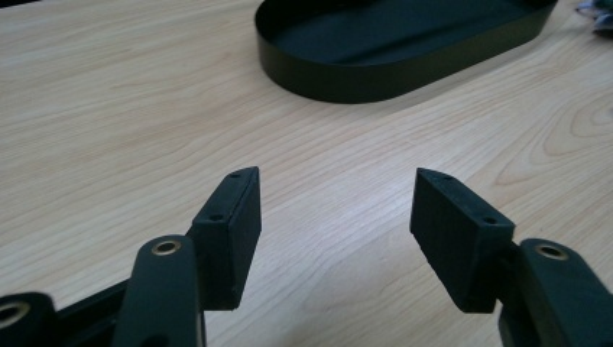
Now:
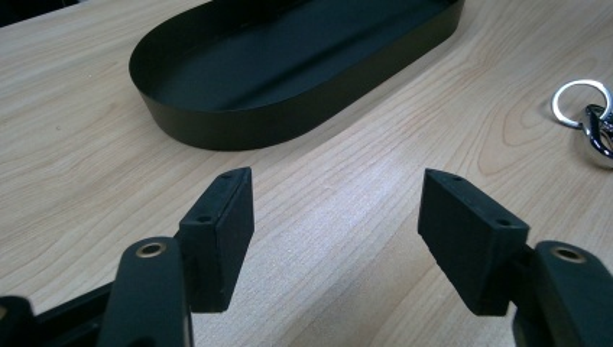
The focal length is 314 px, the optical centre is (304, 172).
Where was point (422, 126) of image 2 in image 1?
[496, 109]
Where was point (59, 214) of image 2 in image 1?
[190, 125]
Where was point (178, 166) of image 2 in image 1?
[283, 107]
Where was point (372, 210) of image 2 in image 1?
[444, 163]
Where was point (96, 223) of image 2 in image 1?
[218, 136]
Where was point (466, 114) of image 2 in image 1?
[538, 106]
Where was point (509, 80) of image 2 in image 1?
[585, 84]
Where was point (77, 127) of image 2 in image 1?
[199, 66]
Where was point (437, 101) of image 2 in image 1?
[512, 92]
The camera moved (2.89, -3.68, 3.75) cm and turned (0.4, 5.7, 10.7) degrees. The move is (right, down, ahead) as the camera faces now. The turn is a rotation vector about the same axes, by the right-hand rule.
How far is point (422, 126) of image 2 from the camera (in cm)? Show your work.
Same point in image 1: (496, 109)
Lens distortion: small
Corrected for the turn = (496, 109) rotated by (-0.4, -5.7, -10.7) degrees = (442, 84)
Disparity in y = 84 − 126 = -42 px
Pixels from centre = 84 − 172 = -88 px
Depth = (focal length × move down − pixels from centre × move ahead) ÷ disparity = (314 × (-3.68) − (-88) × 3.75) ÷ (-42) = (-1155.52 − (-330)) ÷ (-42) = -825.52 ÷ (-42) = 19.7 cm
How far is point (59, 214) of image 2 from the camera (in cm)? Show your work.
Same point in image 1: (190, 125)
Lens distortion: small
Corrected for the turn = (190, 125) rotated by (-0.4, -5.7, -10.7) degrees = (146, 151)
Disparity in x = 146 − 59 = 87 px
Pixels from centre = 146 − 304 = -158 px
Depth = (focal length × move right − pixels from centre × move ahead) ÷ disparity = (314 × 2.89 − (-158) × 3.75) ÷ 87 = (907.46 − (-592.5)) ÷ 87 = 1499.96 ÷ 87 = 17.2 cm
